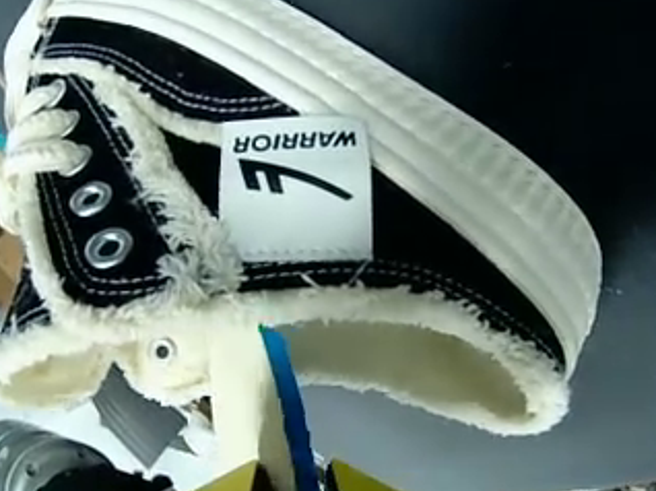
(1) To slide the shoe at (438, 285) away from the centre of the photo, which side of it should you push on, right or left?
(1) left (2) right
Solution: 1
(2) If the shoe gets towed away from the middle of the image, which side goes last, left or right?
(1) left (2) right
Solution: 1
